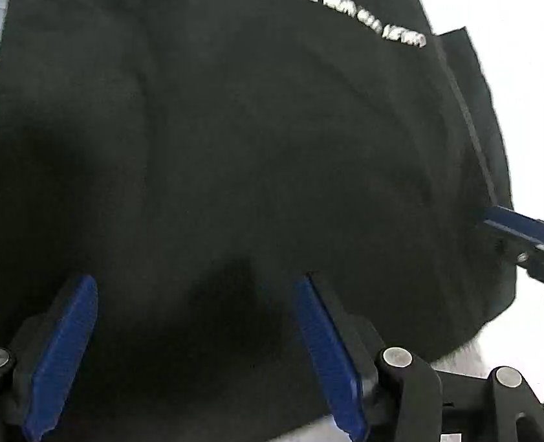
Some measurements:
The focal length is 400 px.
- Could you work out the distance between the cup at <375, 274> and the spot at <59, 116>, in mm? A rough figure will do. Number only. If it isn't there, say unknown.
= unknown
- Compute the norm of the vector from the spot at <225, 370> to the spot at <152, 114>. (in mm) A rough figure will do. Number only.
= 118
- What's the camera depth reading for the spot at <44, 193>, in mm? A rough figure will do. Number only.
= 136
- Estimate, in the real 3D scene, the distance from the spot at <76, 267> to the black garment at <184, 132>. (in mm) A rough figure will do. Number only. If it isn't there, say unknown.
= 75
